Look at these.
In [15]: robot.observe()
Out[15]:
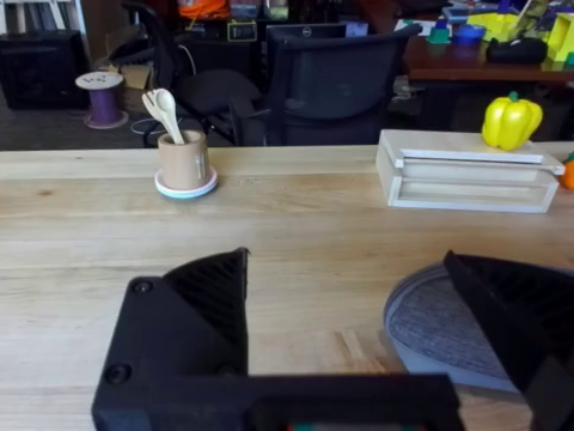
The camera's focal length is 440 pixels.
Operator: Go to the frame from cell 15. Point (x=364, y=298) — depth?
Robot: ~39.5 cm
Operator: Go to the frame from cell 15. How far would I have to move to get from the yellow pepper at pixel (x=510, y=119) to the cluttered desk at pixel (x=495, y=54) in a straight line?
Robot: ~101.2 cm
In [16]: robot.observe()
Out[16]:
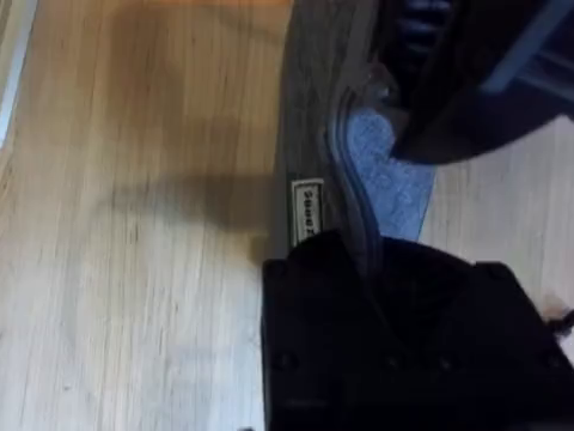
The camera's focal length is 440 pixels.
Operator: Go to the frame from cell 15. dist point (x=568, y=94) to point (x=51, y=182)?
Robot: ~288.1 cm
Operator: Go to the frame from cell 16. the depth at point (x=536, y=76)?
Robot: ~9.7 cm
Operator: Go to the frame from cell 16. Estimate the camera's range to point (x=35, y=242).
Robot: ~25.8 cm
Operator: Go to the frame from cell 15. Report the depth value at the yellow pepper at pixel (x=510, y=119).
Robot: ~52.9 cm
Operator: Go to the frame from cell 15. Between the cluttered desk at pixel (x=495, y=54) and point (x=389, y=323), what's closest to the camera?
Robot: point (x=389, y=323)
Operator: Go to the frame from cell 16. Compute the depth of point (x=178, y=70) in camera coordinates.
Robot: ~26.6 cm
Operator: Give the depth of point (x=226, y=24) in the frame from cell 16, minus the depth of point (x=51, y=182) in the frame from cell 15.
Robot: -25.5 cm
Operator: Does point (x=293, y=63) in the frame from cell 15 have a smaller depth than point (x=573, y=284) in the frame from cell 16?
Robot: no
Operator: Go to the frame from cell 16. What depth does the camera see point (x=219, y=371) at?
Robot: ~25.8 cm
